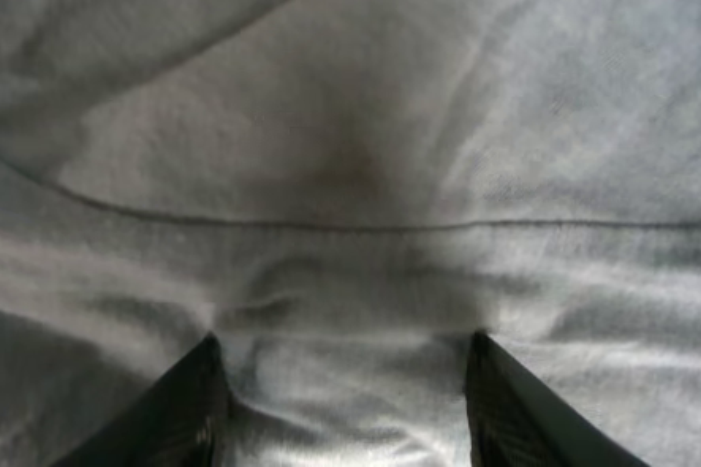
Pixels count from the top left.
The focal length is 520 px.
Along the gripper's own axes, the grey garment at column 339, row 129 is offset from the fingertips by zero centimetres left, four centimetres up and one centimetre forward.
